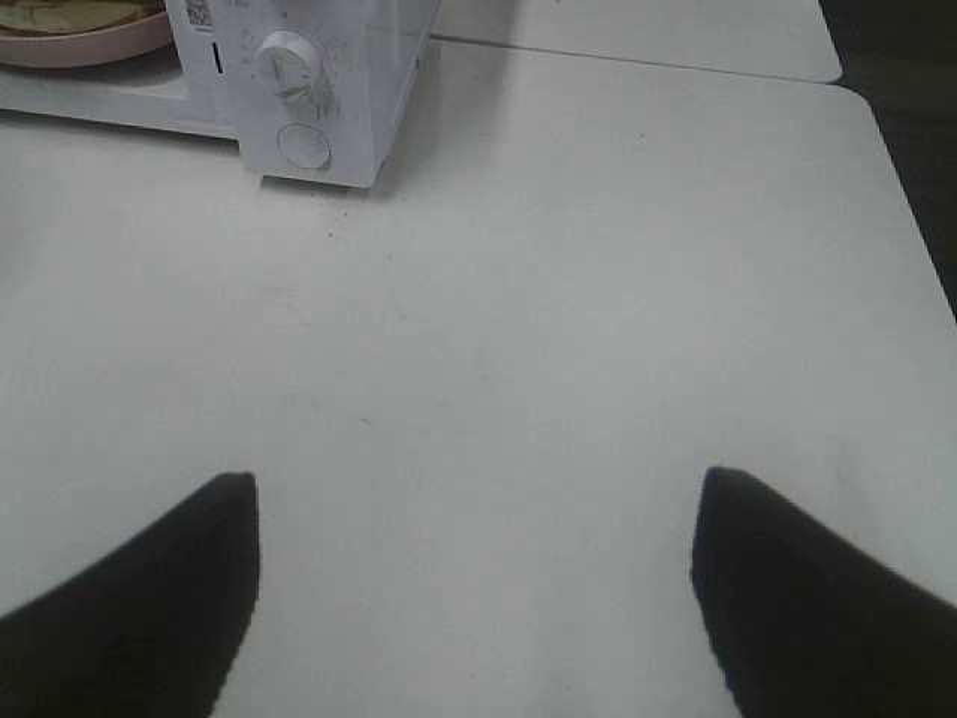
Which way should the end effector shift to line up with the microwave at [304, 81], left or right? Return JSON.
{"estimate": "left"}

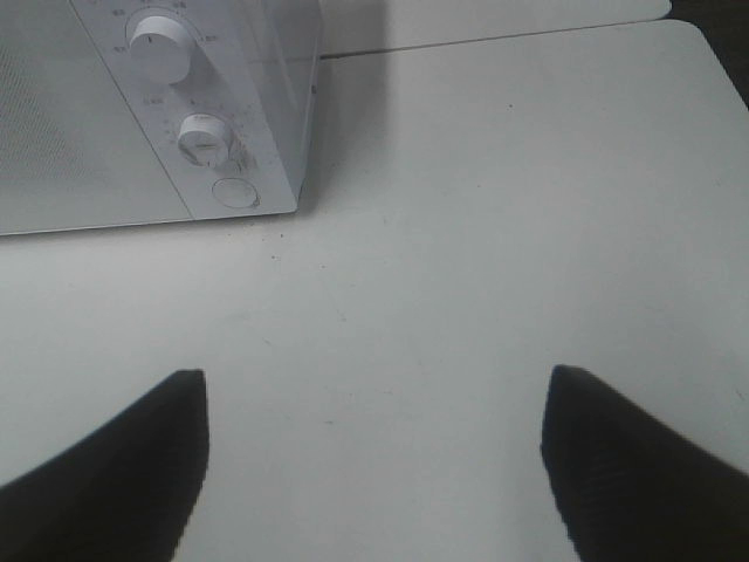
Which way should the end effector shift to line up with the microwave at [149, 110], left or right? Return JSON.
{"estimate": "left"}

